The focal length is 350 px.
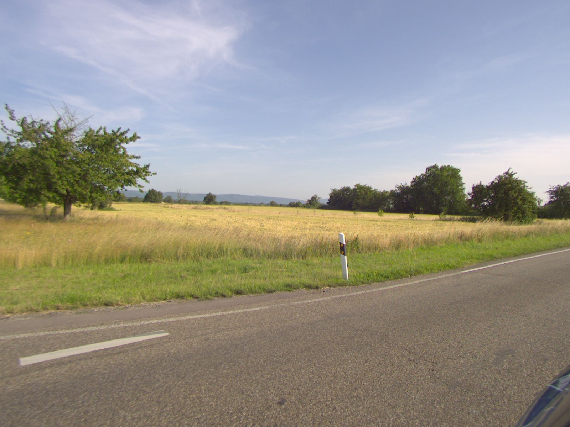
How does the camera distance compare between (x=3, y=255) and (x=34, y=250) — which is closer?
(x=3, y=255)

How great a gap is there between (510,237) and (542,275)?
40.8 ft

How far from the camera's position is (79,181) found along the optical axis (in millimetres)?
22321

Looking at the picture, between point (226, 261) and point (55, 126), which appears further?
point (55, 126)

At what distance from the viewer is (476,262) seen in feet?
35.6

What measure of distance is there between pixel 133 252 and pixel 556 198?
317 ft

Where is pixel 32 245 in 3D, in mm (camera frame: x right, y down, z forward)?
(-8800, 1069, 12059)

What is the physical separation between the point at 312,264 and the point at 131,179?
1979 centimetres

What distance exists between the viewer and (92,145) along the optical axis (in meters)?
24.4

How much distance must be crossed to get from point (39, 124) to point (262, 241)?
68.9 ft

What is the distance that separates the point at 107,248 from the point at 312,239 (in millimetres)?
7427

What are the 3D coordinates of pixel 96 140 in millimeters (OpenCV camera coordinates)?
(-12334, -4580, 22736)

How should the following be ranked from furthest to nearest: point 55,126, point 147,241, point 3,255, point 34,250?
point 55,126 > point 147,241 > point 34,250 > point 3,255

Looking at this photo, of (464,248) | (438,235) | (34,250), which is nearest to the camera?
(34,250)

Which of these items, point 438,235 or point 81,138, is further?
point 81,138

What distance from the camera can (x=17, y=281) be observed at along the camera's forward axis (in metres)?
8.09

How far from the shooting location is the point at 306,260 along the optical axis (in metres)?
11.2

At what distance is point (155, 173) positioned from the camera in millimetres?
26269

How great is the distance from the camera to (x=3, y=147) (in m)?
19.9

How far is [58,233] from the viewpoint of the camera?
49.2ft

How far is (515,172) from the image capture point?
36.9 metres

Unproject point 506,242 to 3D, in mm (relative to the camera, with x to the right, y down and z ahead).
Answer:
(10141, 1301, 16555)

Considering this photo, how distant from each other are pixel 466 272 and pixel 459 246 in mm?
5955
